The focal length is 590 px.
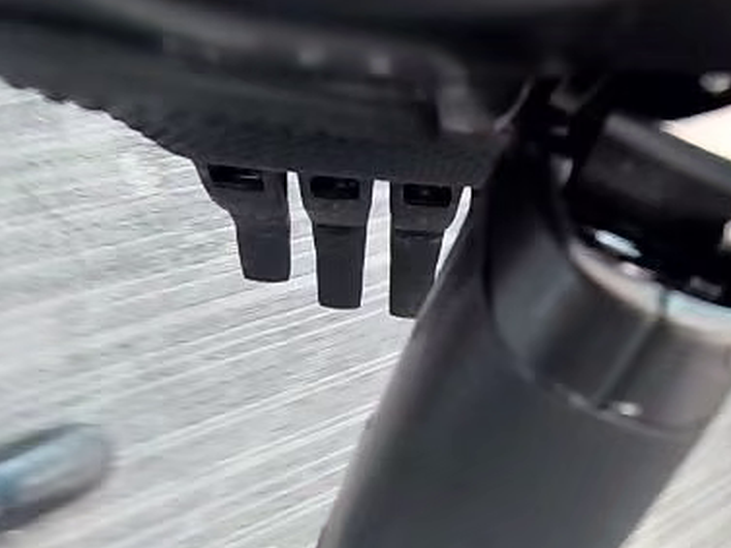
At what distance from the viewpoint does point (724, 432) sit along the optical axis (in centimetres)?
76.1

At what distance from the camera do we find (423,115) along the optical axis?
0.06 m

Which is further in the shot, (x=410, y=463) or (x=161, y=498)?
(x=161, y=498)

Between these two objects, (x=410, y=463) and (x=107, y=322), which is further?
(x=107, y=322)

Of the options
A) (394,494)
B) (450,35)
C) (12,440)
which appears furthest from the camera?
(12,440)

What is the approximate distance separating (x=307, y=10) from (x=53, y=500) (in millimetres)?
618

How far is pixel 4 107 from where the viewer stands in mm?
628

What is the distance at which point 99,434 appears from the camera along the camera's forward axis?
1.952ft

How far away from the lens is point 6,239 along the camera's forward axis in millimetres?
608

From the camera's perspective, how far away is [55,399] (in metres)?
0.59

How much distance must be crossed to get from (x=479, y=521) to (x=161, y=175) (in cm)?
63.4

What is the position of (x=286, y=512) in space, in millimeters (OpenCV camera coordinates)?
(-82, 250, 616)

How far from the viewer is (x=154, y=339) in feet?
2.03

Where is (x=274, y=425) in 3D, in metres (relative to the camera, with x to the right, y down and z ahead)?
(-0.095, 0.160, 0.628)

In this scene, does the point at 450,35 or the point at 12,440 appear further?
the point at 12,440

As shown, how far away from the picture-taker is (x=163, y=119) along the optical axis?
0.235 feet

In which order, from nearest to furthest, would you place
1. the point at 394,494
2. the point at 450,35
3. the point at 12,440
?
the point at 450,35 → the point at 394,494 → the point at 12,440

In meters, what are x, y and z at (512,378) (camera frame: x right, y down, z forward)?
(0.016, 0.011, 0.061)

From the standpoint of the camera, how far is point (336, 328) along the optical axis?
659 mm

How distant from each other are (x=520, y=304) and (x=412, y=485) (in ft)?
0.10

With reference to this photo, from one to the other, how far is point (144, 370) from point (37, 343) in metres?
0.10

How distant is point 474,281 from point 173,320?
0.60 meters

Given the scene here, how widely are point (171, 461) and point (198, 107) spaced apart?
600 mm
